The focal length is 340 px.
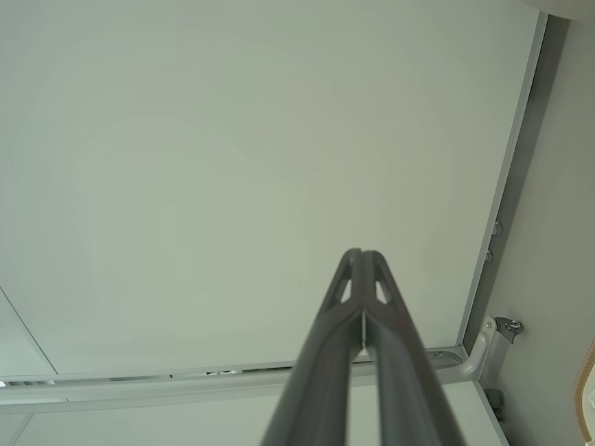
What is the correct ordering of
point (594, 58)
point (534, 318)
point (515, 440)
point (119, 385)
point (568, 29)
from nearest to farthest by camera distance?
point (594, 58), point (568, 29), point (534, 318), point (515, 440), point (119, 385)

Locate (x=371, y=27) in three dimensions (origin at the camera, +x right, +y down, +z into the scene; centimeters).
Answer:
(13.0, -34.4, 58.2)

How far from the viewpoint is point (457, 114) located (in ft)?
2.086

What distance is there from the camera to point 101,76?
0.647m

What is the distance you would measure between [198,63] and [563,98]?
0.690 m

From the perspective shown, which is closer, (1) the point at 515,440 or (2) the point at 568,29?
(2) the point at 568,29

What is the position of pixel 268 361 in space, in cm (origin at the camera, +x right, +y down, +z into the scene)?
(-8.1, 40.1, 98.7)

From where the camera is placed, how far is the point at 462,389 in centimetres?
80.9

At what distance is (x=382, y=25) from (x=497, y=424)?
0.904 m

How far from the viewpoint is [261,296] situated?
87.6 cm

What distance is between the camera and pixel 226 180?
73.2 cm

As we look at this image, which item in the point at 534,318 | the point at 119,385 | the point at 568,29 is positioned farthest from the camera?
the point at 119,385

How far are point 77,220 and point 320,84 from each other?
585mm

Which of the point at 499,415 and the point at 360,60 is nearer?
the point at 360,60

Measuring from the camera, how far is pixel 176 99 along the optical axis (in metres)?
0.662

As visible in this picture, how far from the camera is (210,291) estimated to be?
0.867 metres

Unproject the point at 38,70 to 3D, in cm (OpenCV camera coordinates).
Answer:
(-44.8, -26.5, 64.5)

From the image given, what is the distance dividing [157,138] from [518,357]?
0.951 m

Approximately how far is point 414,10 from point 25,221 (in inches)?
34.73

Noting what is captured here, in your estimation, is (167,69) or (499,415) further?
(499,415)

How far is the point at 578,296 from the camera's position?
0.552m

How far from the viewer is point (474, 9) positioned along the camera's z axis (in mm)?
550

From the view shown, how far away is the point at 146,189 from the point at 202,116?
0.198m
